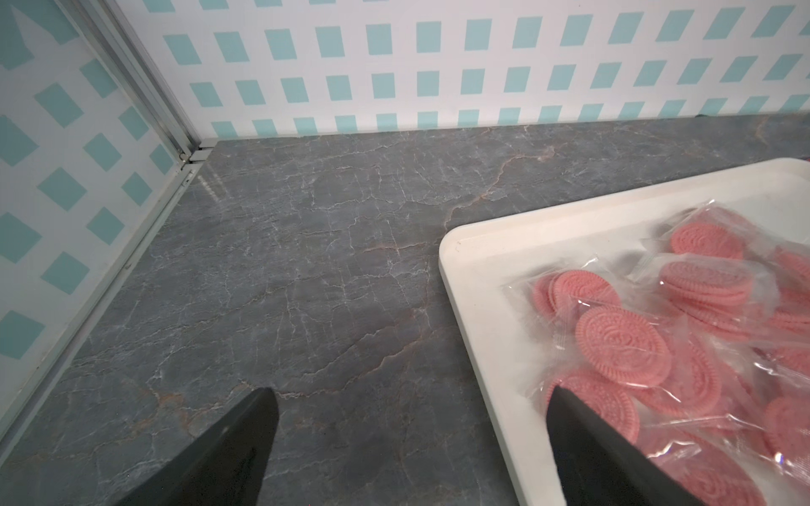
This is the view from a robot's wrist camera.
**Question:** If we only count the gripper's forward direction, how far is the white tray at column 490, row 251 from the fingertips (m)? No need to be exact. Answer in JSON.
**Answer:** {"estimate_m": 0.15}

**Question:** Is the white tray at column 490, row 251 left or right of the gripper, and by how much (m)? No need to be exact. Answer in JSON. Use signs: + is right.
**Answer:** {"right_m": 0.07}

